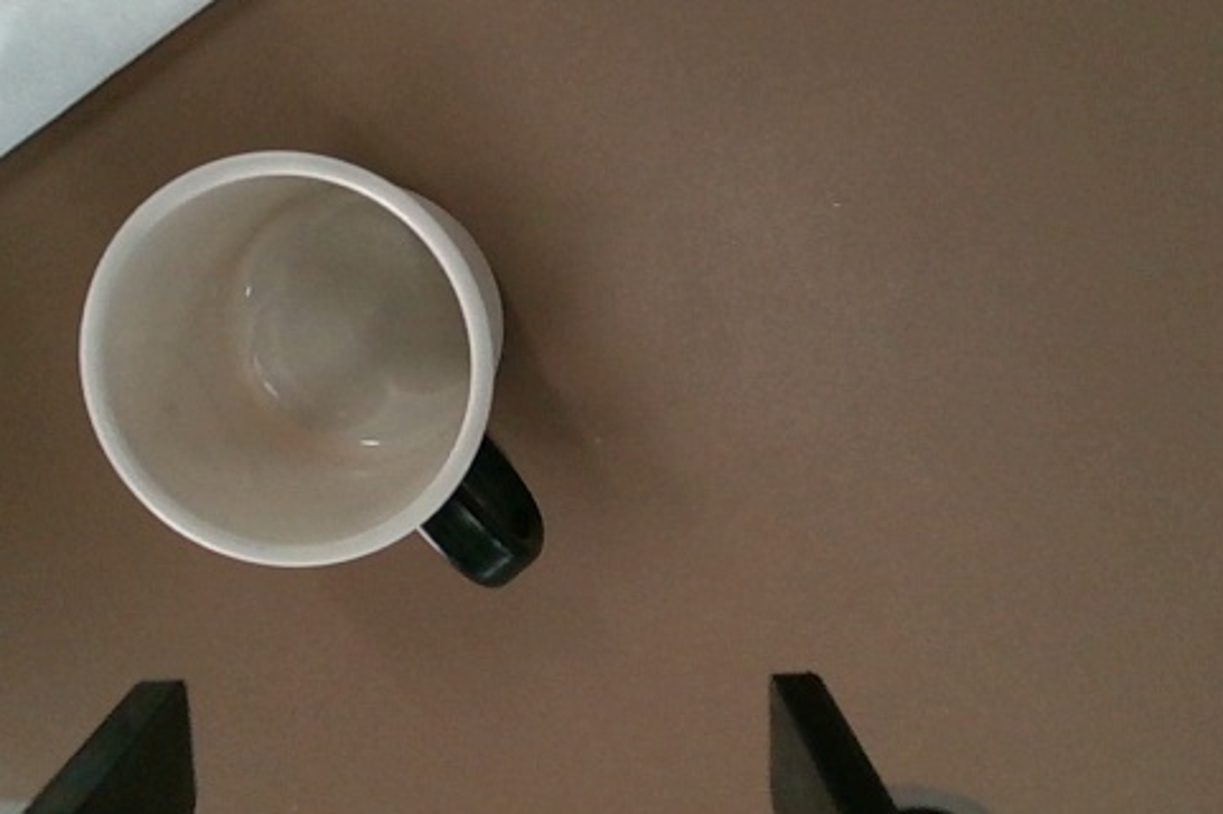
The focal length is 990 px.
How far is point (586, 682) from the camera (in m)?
0.317
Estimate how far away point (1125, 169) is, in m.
0.293
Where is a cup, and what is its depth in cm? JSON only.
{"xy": [291, 339], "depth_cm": 30.7}
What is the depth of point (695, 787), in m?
0.319
